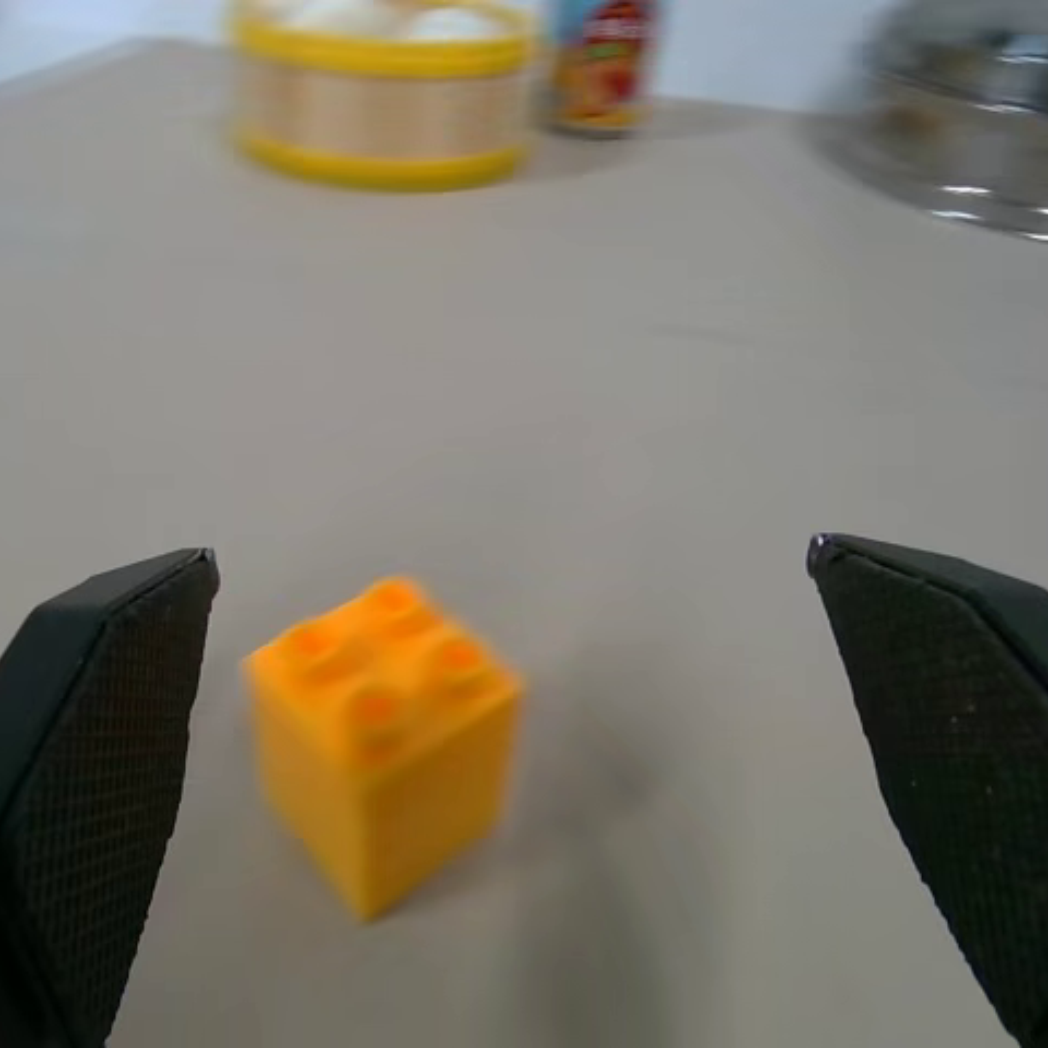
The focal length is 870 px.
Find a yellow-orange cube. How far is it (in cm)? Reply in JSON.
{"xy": [383, 704], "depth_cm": 13.0}
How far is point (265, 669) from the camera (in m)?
0.138
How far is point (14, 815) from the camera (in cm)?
5.7
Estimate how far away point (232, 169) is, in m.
0.455
